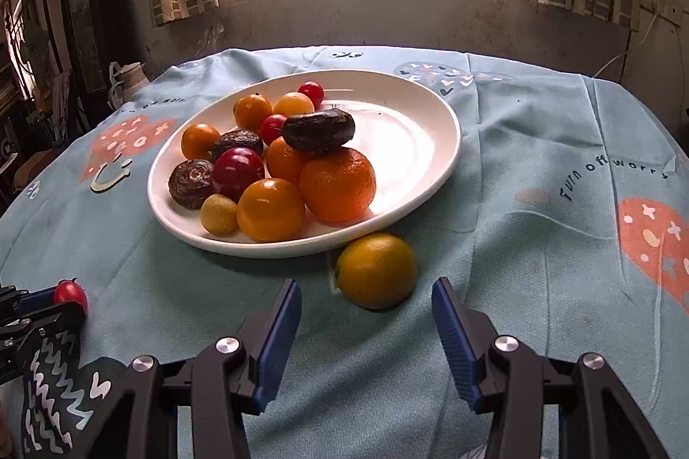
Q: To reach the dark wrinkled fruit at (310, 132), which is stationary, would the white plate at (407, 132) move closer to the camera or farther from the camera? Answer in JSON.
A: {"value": "closer"}
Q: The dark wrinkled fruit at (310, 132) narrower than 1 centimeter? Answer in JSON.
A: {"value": false}
